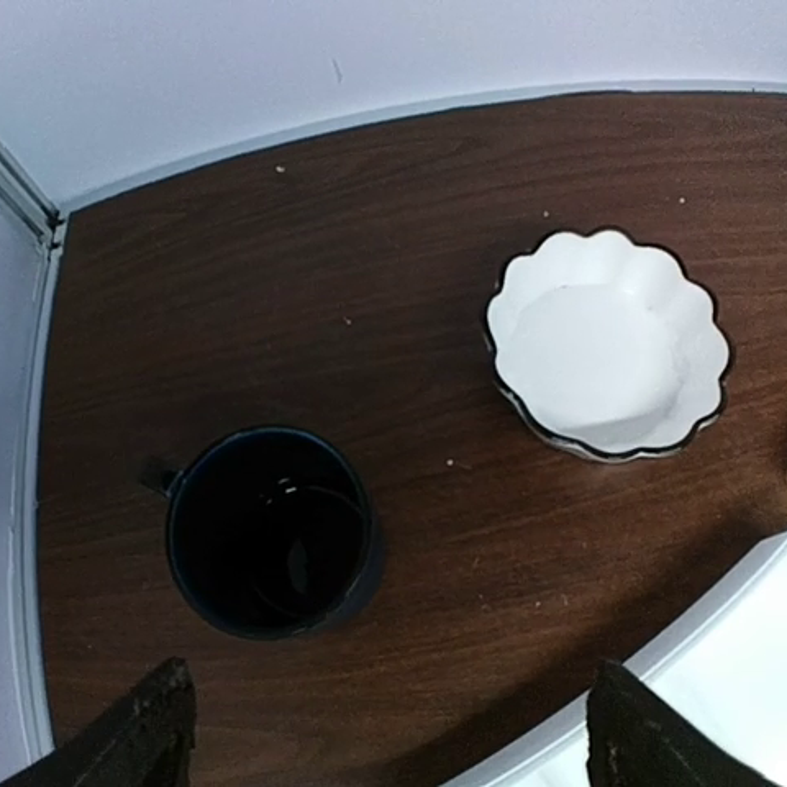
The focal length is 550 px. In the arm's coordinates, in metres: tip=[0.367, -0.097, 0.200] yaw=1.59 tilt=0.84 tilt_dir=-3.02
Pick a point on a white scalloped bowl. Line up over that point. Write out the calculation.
White scalloped bowl: pixel (607, 343)
Going straight down, the gripper lands at: (434, 659)
Offset right in the image ≈ 0.108 m
Offset up in the image ≈ 0.172 m
Image right, in the arm's axes = (cos(yaw), sin(yaw)) = (cos(1.59), sin(1.59)) = (-0.019, 1.000)
Image up, in the arm's axes = (-sin(yaw), cos(yaw)) = (-1.000, -0.019)
Move = offset right * image right + offset up * image up = 0.108 * (-0.019, 1.000) + 0.172 * (-1.000, -0.019) = (-0.174, 0.105) m
Goal = tip + move = (0.367, -0.097) + (-0.174, 0.105) = (0.193, 0.008) m
Length of the move = sqrt((-0.174)^2 + 0.105^2) = 0.203 m
Lined up to begin with (within 0.02 m)? 0.203 >= 0.02, so no
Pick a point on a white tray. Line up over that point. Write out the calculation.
White tray: pixel (777, 664)
Going straight down, the gripper lands at: (434, 659)
Offset right in the image ≈ 0.196 m
Offset up in the image ≈ -0.024 m
Image right, in the arm's axes = (cos(yaw), sin(yaw)) = (cos(1.59), sin(1.59)) = (-0.019, 1.000)
Image up, in the arm's axes = (-sin(yaw), cos(yaw)) = (-1.000, -0.019)
Move = offset right * image right + offset up * image up = 0.196 * (-0.019, 1.000) + (-0.024) * (-1.000, -0.019) = (0.020, 0.196) m
Goal = tip + move = (0.367, -0.097) + (0.020, 0.196) = (0.387, 0.099) m
Length of the move = sqrt(0.020^2 + 0.196^2) = 0.197 m
Lined up to begin with (within 0.02 m)? 0.197 >= 0.02, so no
